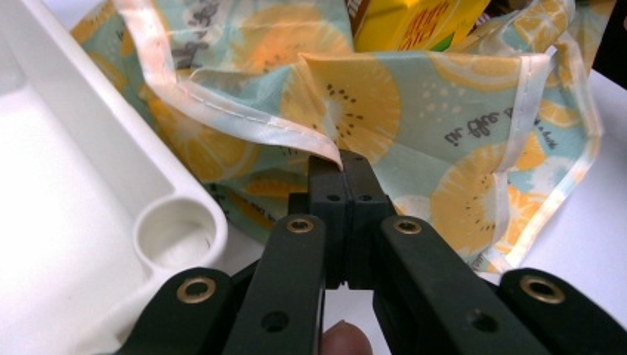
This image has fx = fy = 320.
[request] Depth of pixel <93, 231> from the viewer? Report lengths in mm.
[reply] roughly 137 mm
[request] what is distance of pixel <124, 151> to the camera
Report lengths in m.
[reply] roughly 0.091 m
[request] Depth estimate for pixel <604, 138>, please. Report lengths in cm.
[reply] roughly 27.1 cm
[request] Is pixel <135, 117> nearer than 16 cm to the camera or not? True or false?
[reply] true
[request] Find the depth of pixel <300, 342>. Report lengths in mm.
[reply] roughly 46 mm
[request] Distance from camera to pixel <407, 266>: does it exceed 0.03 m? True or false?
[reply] true
